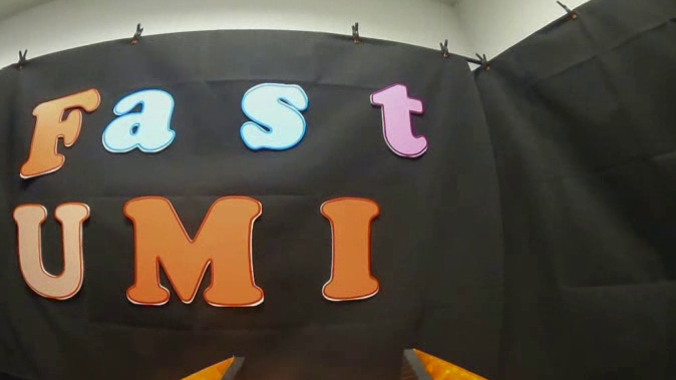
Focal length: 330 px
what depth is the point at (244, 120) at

37.8 inches

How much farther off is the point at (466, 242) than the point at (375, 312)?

5.9 inches

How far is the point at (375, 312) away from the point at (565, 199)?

27.7 inches

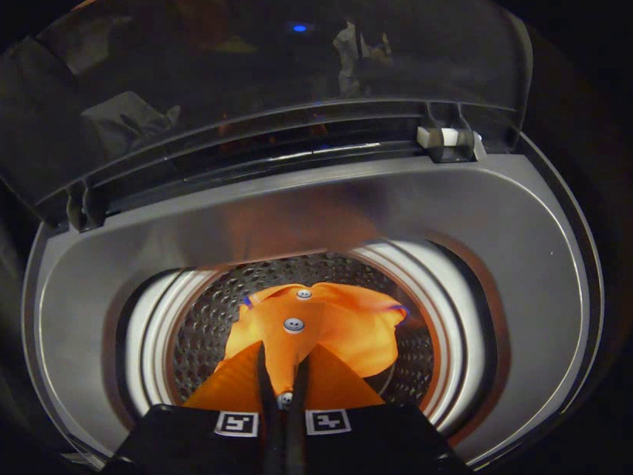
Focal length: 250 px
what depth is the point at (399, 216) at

4.9 inches

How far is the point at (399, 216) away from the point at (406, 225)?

0.3 inches

